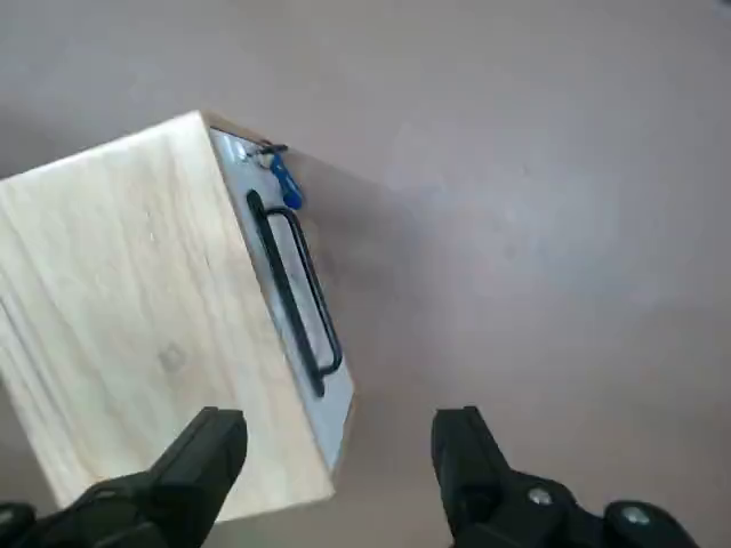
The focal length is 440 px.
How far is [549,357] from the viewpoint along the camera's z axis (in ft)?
1.837

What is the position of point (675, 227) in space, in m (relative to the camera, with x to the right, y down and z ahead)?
(0.364, -0.061, 0.520)

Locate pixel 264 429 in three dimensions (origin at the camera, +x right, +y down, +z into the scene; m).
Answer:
(-0.091, 0.132, 0.383)

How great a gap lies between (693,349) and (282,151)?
0.560 meters

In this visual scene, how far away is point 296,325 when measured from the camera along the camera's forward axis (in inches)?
16.10

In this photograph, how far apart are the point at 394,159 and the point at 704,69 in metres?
0.356

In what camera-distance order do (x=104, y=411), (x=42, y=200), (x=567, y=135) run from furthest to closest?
(x=567, y=135)
(x=104, y=411)
(x=42, y=200)

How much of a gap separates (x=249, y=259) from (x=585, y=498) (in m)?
0.546

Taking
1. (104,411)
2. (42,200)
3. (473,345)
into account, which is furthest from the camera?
(473,345)

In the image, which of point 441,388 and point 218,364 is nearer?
point 218,364

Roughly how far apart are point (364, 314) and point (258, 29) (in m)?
0.371

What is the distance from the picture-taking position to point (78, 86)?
0.558 metres

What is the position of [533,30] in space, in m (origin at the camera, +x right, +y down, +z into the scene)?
(0.187, -0.283, 0.498)

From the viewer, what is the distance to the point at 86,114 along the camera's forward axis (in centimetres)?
56.3

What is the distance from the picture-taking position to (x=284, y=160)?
549 mm

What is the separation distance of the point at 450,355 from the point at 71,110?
58.2cm

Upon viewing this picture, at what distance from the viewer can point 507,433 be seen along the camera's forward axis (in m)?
0.582

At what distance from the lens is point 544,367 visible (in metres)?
0.563

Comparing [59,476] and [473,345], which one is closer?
[59,476]

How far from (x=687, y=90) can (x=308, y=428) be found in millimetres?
546

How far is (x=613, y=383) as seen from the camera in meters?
0.558

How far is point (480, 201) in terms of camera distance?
53.6 cm
